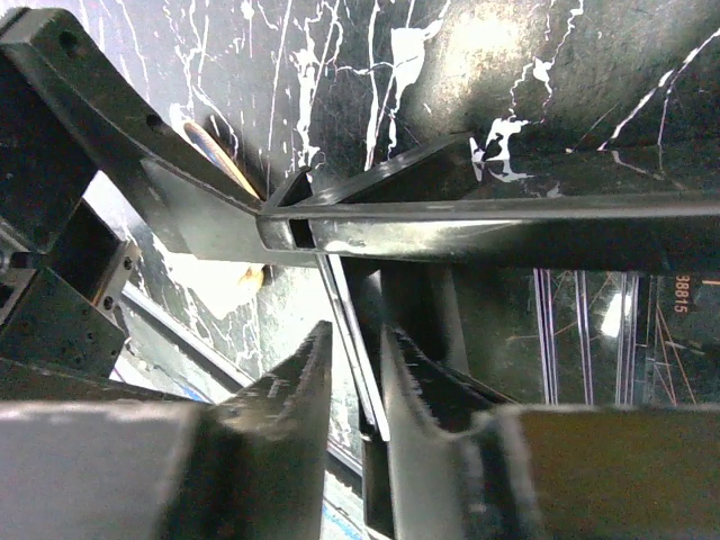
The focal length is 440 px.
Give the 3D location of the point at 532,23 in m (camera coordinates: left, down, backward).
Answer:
(-0.047, -0.070, -0.121)

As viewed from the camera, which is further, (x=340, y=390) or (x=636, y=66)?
(x=340, y=390)

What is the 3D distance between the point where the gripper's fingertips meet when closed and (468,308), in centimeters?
4.5

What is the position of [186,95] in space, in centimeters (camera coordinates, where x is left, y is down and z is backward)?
(9.5, -9.6, -23.3)

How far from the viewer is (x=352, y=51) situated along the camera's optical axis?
0.16 metres

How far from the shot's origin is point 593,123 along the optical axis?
0.403 feet

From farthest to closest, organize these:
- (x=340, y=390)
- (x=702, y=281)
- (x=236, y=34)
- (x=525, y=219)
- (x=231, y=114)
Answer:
(x=340, y=390) > (x=231, y=114) > (x=236, y=34) > (x=702, y=281) > (x=525, y=219)

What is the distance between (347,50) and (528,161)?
7.9 cm

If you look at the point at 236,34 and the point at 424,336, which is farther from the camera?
the point at 236,34

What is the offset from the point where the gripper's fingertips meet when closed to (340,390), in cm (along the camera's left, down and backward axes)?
(1.3, 5.3, -12.4)

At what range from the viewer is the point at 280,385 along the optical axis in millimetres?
89

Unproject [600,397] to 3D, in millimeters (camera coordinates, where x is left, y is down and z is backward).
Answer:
(-76, 40, -141)

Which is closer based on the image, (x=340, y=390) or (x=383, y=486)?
(x=383, y=486)

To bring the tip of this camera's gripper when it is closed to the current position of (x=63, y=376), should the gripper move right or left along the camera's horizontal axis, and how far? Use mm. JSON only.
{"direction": "left", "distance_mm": 73}

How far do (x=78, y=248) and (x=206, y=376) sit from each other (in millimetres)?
256

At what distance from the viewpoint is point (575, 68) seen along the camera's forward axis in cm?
12.0

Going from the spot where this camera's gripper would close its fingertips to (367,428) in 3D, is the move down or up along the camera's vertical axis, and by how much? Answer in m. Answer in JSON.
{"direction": "down", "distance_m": 0.032}

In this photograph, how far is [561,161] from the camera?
12.1 centimetres

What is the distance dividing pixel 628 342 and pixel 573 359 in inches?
0.66

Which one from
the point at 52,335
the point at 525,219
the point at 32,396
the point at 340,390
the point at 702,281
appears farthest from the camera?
the point at 340,390

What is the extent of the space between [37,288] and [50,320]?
1.2 centimetres

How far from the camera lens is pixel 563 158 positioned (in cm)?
12.6

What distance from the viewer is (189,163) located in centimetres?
15.7

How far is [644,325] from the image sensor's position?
12.7cm

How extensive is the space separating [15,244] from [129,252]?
5.8 centimetres

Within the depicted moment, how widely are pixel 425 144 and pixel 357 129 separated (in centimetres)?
3.7

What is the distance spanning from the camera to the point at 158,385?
0.51m
